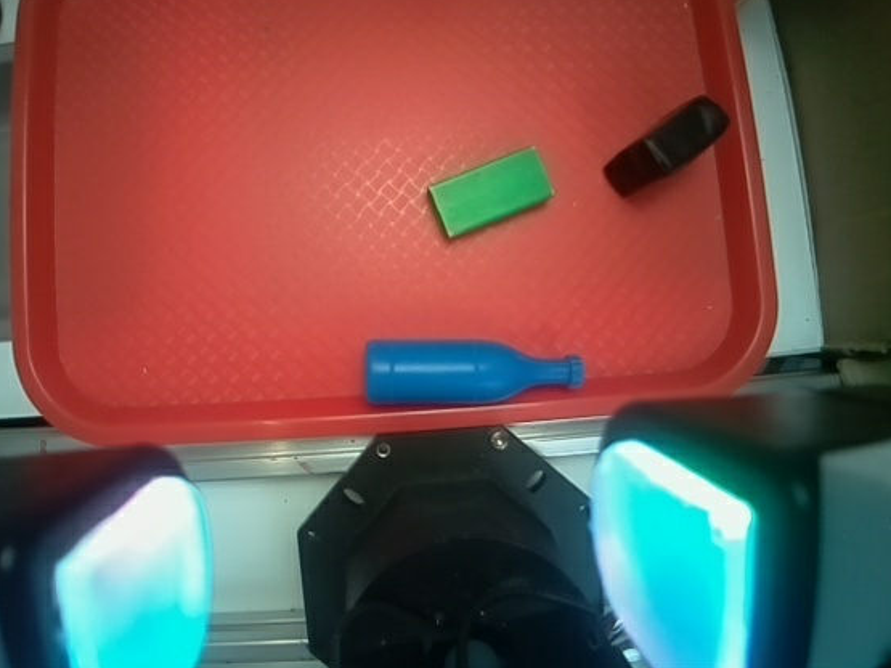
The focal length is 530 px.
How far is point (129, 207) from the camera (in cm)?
28.4
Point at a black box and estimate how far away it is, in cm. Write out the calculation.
Position in the image: (665, 146)
Edge pixels: (614, 187), (721, 108)
Apparent size = sqrt((721 - 614)**2 + (187 - 108)**2) = 133 px
Actual size ~ 6.4 cm
Distance = focal length * actual size / apparent size = 530 * 6.4 / 133 = 25.5 cm
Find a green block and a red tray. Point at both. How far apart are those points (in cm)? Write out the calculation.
Green block: pixel (492, 191), depth ~ 28.2 cm
Red tray: pixel (240, 415), depth ~ 26.9 cm
Offset across the image ~ 17.5 cm
Depth offset = 28.2 - 26.9 = 1.3 cm
Distance = sqrt(offset across the image**2 + depth offset**2) = sqrt(17.5**2 + 1.3**2) = 17.5 cm
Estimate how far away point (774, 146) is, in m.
0.30
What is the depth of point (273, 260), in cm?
28.5
